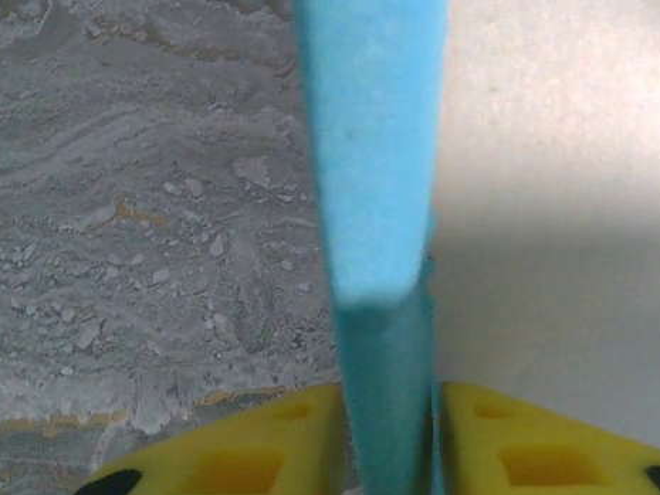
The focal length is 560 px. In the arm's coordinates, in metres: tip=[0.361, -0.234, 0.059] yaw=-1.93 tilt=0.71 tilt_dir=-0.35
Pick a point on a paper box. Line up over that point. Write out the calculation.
Paper box: pixel (375, 146)
Where the gripper would land: (389, 414)
Offset right in the picture ≈ -0.001 m
Offset up in the picture ≈ 0.029 m
Picture right, in the arm's axes = (cos(yaw), sin(yaw)) = (cos(-1.93), sin(-1.93)) = (-0.352, -0.936)
Picture up, in the arm's axes = (-sin(yaw), cos(yaw)) = (0.936, -0.352)
Move = offset right × picture right + offset up × picture up = -0.001 × (-0.352, -0.936) + 0.029 × (0.936, -0.352) = (0.027, -0.009) m
Target = tip + move = (0.361, -0.234) + (0.027, -0.009) = (0.388, -0.243) m
Distance to move = √(0.027² + (-0.009)²) = 0.028 m
Lined up before moving (within 0.02 m)? 0.028 ≥ 0.02, so no
